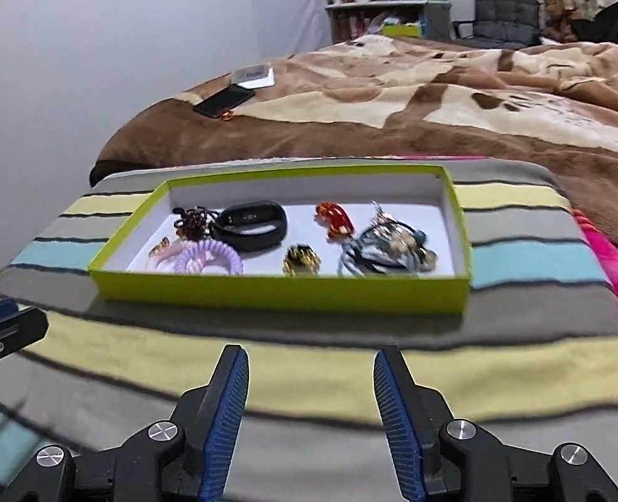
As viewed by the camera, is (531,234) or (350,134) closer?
(531,234)

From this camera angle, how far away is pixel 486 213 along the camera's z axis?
313mm

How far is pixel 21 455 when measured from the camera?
0.169 m

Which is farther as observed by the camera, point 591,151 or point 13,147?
point 13,147

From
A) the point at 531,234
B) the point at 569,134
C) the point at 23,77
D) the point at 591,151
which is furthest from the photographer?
the point at 23,77

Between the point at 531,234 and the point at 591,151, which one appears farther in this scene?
the point at 591,151

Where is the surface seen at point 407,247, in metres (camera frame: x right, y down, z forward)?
(0.069, -0.003, 0.267)

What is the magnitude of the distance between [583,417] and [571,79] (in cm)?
108.9

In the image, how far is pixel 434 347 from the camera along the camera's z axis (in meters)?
0.210

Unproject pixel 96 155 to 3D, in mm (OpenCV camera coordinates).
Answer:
(-903, -411, 1441)

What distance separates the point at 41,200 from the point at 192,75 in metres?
0.920

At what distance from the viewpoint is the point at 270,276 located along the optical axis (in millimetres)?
234

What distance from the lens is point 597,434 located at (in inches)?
5.54

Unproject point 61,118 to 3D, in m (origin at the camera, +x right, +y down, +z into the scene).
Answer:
(-0.988, -0.537, 1.260)

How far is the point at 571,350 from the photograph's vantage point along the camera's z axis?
18.5cm

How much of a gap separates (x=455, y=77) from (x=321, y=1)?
6.012ft

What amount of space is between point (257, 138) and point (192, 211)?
0.400 meters

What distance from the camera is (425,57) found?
122.2 cm

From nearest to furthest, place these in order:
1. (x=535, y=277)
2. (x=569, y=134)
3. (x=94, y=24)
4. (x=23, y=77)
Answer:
(x=535, y=277) → (x=569, y=134) → (x=23, y=77) → (x=94, y=24)

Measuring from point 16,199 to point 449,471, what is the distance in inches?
65.11

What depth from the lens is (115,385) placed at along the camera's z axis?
213mm

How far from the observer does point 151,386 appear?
8.32 inches

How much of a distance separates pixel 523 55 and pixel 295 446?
1321mm
